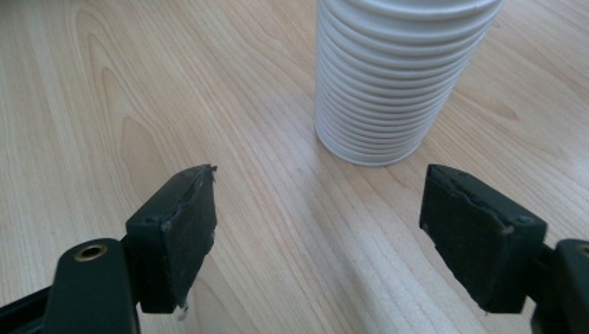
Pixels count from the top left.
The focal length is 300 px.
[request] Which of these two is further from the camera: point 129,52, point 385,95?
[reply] Point 129,52
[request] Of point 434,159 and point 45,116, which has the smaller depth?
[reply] Point 434,159
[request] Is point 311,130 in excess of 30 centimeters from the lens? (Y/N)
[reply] N
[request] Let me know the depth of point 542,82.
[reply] 21.2 centimeters
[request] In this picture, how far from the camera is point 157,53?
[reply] 24.5 centimeters
